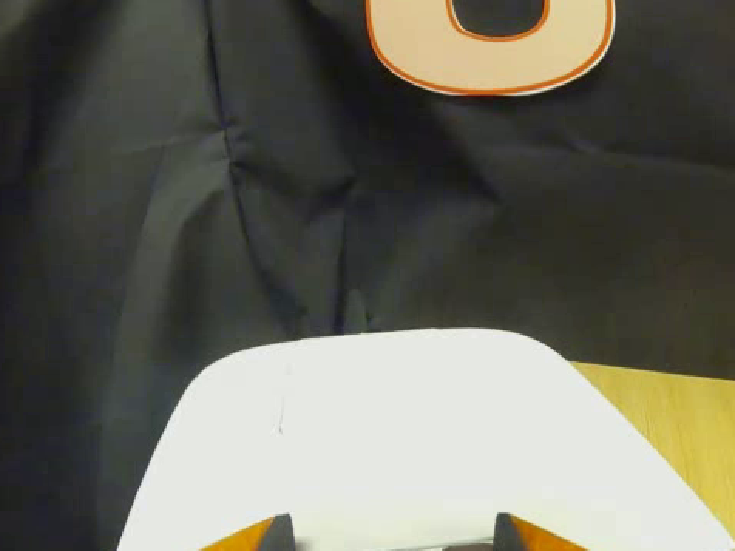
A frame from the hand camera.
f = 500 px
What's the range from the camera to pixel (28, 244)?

41.2 centimetres

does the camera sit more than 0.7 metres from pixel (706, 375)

nope

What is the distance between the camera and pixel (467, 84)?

39.1 centimetres

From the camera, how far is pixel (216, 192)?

54.1 centimetres

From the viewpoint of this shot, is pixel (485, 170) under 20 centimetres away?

nope

